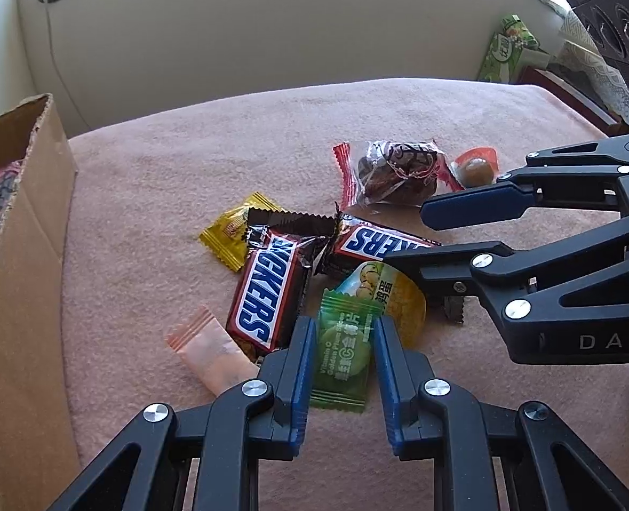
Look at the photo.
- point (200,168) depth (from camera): 0.195 meters
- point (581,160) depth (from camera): 0.110 meters
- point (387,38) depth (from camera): 0.645 meters
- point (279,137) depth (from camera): 0.220 meters
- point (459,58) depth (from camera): 0.753 meters
